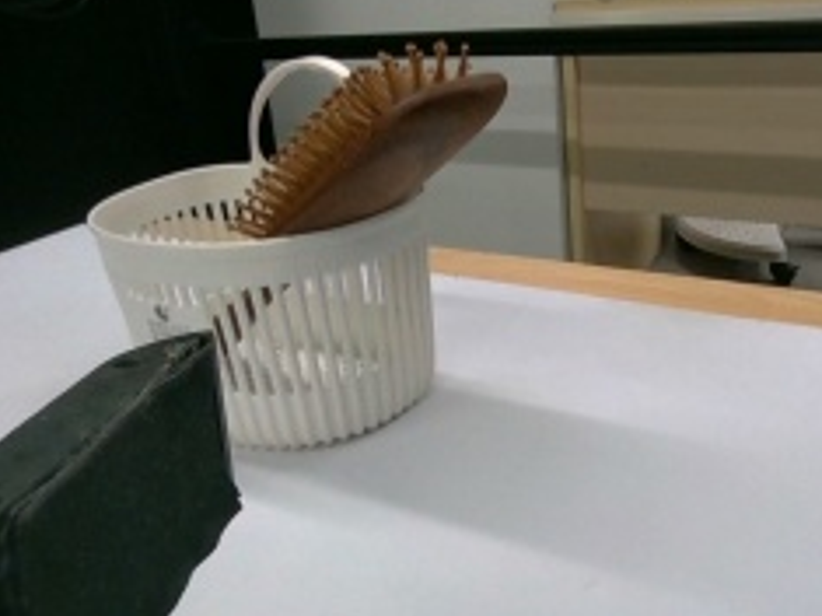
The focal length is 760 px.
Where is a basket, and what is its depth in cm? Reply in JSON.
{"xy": [309, 302], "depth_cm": 30.7}
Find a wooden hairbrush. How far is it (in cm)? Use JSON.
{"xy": [404, 113], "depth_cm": 25.6}
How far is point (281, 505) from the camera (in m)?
0.304
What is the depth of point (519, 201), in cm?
164.3
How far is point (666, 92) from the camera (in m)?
1.432
